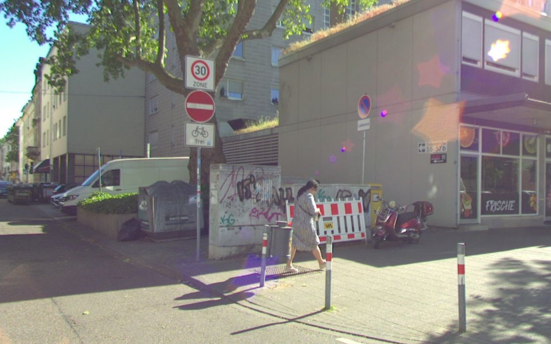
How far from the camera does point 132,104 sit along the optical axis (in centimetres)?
4079

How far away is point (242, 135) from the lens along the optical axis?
2683 centimetres

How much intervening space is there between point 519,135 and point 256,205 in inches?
413

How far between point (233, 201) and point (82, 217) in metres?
11.4

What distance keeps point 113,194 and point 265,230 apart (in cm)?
1310

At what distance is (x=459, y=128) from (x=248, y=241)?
7856mm

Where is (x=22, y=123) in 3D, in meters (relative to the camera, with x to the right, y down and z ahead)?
(-40.89, -7.63, 78.84)

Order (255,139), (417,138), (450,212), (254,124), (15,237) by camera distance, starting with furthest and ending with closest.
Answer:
(254,124)
(255,139)
(15,237)
(417,138)
(450,212)

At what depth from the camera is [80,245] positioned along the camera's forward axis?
14.7 meters

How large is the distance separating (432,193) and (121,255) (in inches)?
360

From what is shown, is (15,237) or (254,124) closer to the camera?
(15,237)

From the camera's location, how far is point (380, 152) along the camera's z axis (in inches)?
648

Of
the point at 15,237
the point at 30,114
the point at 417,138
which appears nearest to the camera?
the point at 417,138

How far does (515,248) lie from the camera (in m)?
11.3

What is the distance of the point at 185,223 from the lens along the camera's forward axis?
43.4ft

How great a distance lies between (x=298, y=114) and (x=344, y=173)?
4.11 meters

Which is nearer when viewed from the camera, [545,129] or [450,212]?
[450,212]

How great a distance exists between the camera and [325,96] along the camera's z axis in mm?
19408

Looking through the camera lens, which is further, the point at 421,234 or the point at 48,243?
the point at 48,243

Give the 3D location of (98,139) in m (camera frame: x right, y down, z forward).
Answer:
(-14.35, -2.59, 39.30)

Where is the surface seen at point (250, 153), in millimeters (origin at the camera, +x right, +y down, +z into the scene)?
(-1305, -923, 25198)

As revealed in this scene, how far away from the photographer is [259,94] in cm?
3324

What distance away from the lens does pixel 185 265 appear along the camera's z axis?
9968mm
